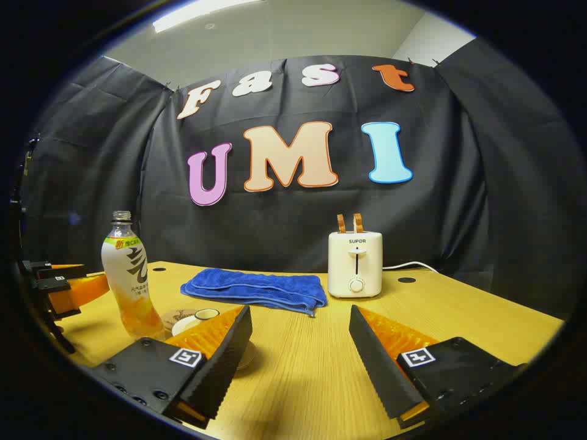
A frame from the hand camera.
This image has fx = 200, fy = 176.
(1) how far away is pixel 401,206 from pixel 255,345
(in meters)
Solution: The straight-line distance between pixel 255,345 and pixel 401,206 is 0.657 m.
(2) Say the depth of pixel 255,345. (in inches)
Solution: Pixel 255,345 has a depth from the camera of 9.1 in.
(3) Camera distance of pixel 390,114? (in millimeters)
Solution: The depth of pixel 390,114 is 697 mm.
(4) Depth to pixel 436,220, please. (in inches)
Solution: Measured from the camera, pixel 436,220 is 22.9 in away.
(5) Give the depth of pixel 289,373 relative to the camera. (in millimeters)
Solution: Measured from the camera, pixel 289,373 is 165 mm away.
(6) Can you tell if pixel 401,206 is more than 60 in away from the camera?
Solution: no
